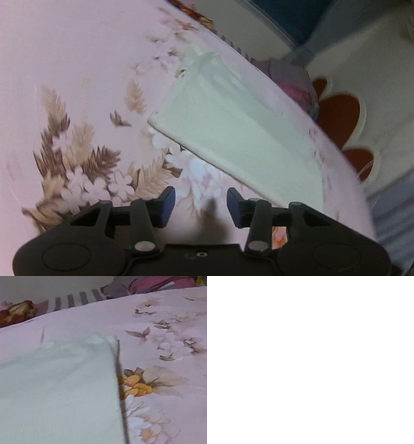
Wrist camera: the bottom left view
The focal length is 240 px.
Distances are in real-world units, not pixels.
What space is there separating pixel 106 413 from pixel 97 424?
0.019 metres

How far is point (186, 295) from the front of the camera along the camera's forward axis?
2.004ft

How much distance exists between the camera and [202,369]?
1.072ft

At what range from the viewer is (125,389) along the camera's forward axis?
1.022ft

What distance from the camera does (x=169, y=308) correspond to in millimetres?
538

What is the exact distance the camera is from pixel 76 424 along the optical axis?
25.9 cm

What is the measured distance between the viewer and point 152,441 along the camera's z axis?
22.6 cm

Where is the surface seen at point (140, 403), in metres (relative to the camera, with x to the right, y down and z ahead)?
(0.044, 0.050, 0.279)

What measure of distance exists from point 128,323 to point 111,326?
0.120 ft

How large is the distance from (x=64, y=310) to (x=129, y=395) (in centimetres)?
40.4

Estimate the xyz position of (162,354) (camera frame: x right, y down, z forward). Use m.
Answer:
(0.095, -0.011, 0.380)

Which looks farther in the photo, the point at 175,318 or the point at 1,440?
the point at 175,318

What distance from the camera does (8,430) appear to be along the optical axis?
267 millimetres

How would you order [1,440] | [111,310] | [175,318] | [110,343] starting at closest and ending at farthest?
[1,440]
[110,343]
[175,318]
[111,310]

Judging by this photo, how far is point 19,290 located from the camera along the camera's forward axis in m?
1.924

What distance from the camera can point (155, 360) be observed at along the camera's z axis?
14.50 inches

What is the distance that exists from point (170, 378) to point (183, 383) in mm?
20

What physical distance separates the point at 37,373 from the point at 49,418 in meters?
0.117

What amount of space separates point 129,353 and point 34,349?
0.186 meters

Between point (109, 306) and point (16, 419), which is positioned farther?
point (109, 306)

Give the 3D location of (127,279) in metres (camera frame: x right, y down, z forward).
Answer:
(0.168, -0.534, 1.521)

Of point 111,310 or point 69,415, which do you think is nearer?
point 69,415

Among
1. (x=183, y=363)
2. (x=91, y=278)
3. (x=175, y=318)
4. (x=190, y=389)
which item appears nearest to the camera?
(x=190, y=389)
